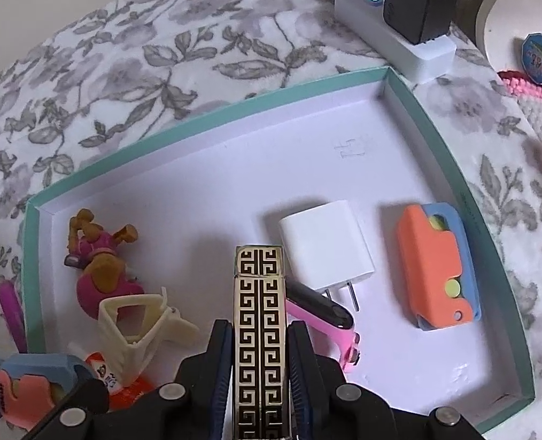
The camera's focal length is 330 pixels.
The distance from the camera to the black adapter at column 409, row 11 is 191 mm.
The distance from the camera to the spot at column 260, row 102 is 212 mm.
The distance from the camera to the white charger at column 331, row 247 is 167 mm.
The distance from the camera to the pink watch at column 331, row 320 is 141 mm.
